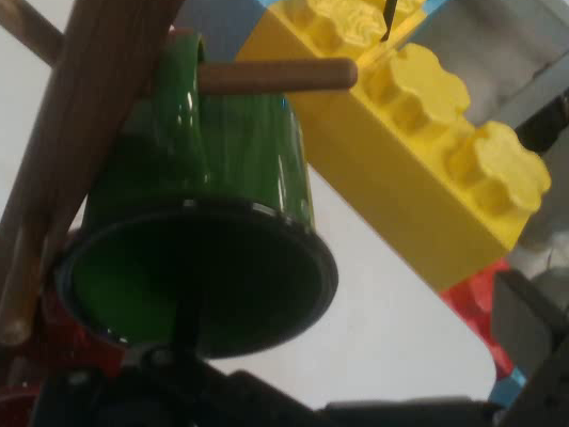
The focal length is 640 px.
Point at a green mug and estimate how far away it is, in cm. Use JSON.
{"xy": [200, 209], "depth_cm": 17.8}
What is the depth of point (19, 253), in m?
0.201
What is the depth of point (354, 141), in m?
0.859
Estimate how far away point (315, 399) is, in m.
0.449
